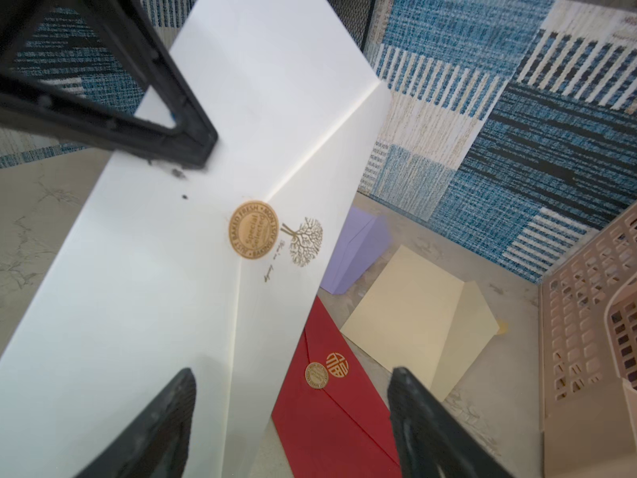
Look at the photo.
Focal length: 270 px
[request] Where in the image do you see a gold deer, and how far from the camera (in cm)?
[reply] I can't find the gold deer in this picture.
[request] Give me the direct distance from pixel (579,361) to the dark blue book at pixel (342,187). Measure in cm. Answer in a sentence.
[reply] This image doesn't seem to have a dark blue book in it.
[request] What's the depth of pixel (474,86) in this frame? Measure in cm. Tell me briefly.
[reply] About 46.4 cm from the camera.
[request] Find a round gold sticker and give the pixel.
[reply] (254,236)
